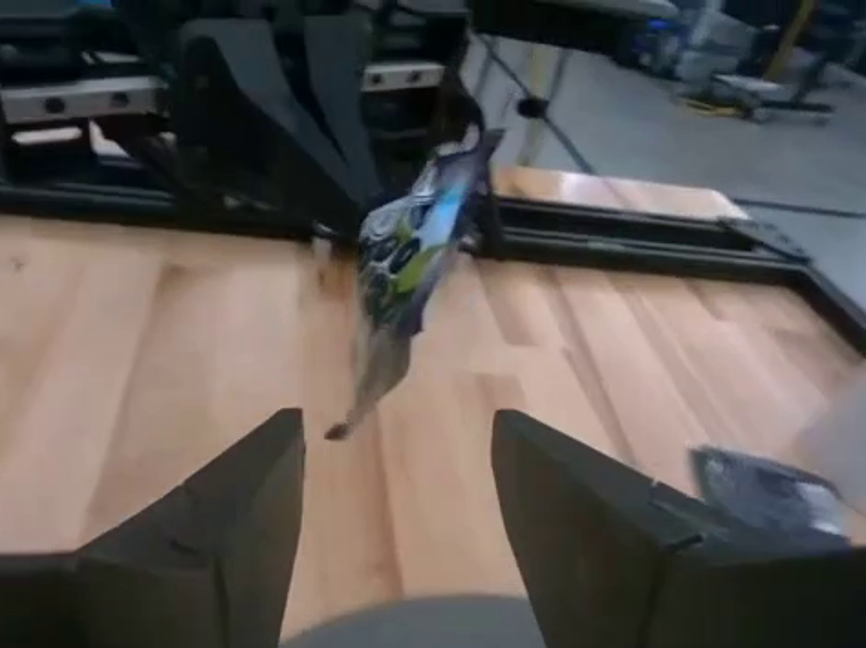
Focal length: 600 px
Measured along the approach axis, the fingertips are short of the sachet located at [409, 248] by 0.040 m.
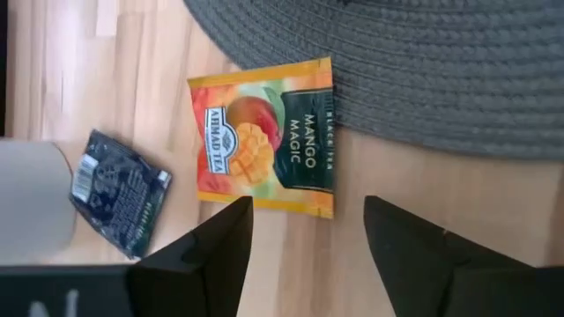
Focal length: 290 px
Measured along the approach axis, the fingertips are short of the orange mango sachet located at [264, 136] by 0.030 m.
